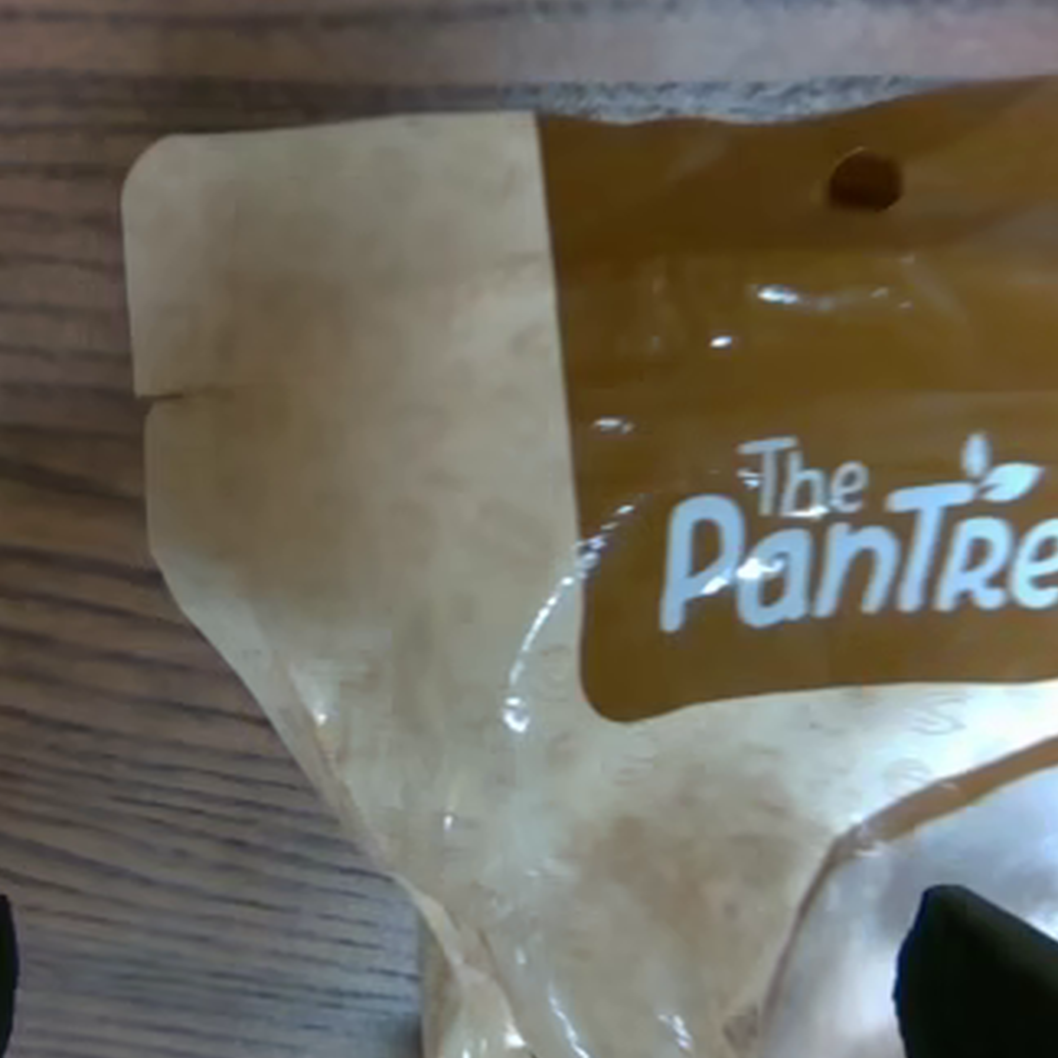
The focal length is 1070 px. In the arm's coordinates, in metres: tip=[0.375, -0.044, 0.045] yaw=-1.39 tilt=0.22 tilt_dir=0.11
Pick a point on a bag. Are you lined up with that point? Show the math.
Bag: at (795, 488)
Going straight down, the gripper lands at: (434, 716)
Gap right in the picture ≈ 0.032 m
Gap up in the picture ≈ 0.040 m
Picture right, in the arm's axes = (cos(yaw), sin(yaw)) = (cos(-1.39), sin(-1.39)) = (0.180, -0.984)
Picture up, in the arm's axes = (-sin(yaw), cos(yaw)) = (0.984, 0.180)
Move = gap right × picture right + gap up × picture up = 0.032 × (0.180, -0.984) + 0.040 × (0.984, 0.180) = (0.045, -0.024) m
New position = tip + move = (0.375, -0.044) + (0.045, -0.024) = (0.420, -0.068) m
Distance to move = √(0.045² + (-0.024)²) = 0.051 m
Lined up (within 0.02 m)? 0.051 ≥ 0.02, so no
